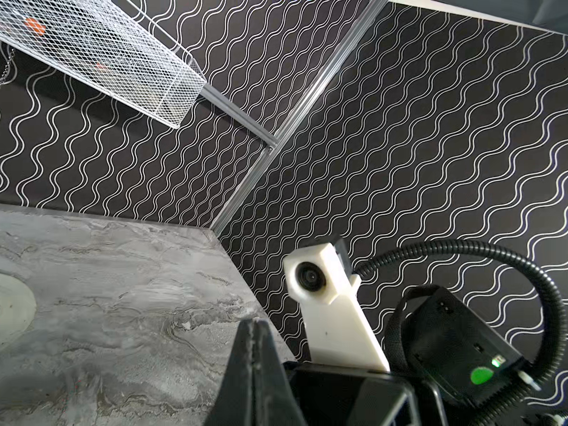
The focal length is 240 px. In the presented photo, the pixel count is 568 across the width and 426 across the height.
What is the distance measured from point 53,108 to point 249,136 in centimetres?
49.7

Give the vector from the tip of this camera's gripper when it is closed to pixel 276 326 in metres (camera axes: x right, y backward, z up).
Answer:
(-0.020, -0.698, -0.297)

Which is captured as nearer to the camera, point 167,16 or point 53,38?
point 53,38

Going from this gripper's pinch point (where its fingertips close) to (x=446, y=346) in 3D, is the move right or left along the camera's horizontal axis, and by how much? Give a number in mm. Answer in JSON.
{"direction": "right", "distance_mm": 126}

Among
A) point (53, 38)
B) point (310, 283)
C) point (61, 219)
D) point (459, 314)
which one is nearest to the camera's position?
point (310, 283)

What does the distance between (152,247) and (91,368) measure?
305 millimetres

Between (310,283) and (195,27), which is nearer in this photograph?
(310,283)

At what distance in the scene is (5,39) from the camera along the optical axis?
0.225 m

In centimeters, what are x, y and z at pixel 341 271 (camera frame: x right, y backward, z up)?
(3.3, -14.9, -3.2)

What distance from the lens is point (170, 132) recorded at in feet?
1.906

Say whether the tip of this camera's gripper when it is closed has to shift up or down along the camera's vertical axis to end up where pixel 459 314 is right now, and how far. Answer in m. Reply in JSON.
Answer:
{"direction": "down", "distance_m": 0.022}

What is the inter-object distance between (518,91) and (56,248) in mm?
998

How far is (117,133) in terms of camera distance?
49.4 centimetres

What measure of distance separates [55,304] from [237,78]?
23.27 inches

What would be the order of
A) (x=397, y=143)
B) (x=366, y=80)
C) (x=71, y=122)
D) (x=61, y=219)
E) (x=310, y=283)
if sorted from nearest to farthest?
(x=310, y=283)
(x=71, y=122)
(x=61, y=219)
(x=397, y=143)
(x=366, y=80)

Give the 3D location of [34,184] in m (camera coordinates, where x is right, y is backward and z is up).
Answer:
(-0.522, -0.438, 0.054)

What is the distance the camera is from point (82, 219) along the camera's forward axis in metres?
0.502

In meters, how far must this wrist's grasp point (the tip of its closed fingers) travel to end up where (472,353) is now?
0.169

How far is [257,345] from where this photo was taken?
8.0 cm

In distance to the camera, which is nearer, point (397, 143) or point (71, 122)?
point (71, 122)

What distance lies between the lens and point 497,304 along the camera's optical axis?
54.5cm

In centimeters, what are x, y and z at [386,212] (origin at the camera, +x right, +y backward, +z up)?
(26.4, -66.5, 0.5)

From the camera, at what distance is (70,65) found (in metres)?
0.280

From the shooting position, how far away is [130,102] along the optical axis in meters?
0.353

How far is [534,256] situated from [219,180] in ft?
2.565

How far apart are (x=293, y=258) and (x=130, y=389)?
383 millimetres

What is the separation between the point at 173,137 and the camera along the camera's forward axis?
1.949 ft
